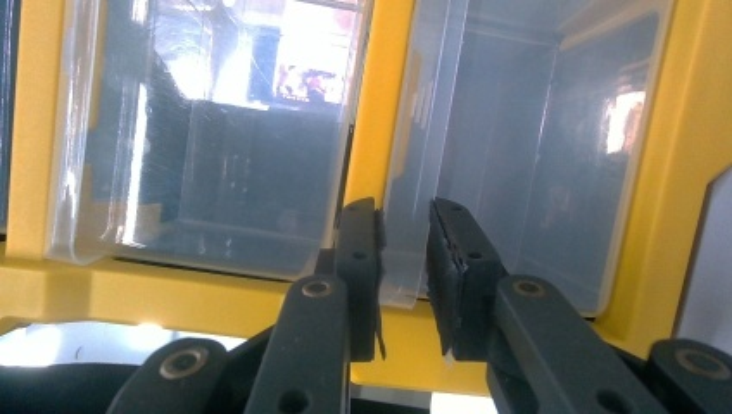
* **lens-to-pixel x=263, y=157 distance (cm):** 12
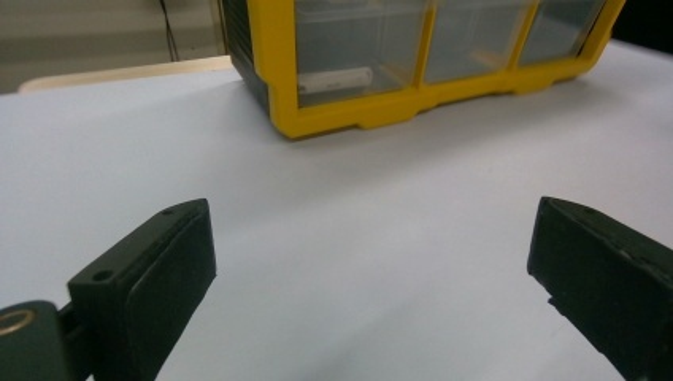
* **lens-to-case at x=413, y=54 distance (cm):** 29
